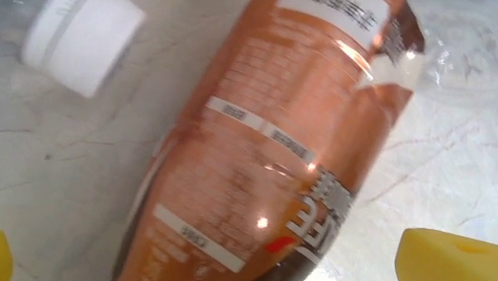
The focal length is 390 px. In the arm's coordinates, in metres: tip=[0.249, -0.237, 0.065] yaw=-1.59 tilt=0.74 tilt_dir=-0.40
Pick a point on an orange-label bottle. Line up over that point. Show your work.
Orange-label bottle: pixel (252, 183)
Spot straight below the gripper: (203, 250)
Gap right in the image ≈ 0.010 m
Gap up in the image ≈ 0.016 m
Image right, in the arm's axes = (cos(yaw), sin(yaw)) = (cos(-1.59), sin(-1.59)) = (-0.019, -1.000)
Image up, in the arm's axes = (-sin(yaw), cos(yaw)) = (1.000, -0.019)
Move = gap right × image right + gap up × image up = 0.010 × (-0.019, -1.000) + 0.016 × (1.000, -0.019) = (0.016, -0.010) m
Target = tip + move = (0.249, -0.237) + (0.016, -0.010) = (0.265, -0.247) m
Length of the move = √(0.016² + (-0.010)²) = 0.019 m
Lined up before moving (within 0.02 m)? 0.019 < 0.02, so yes
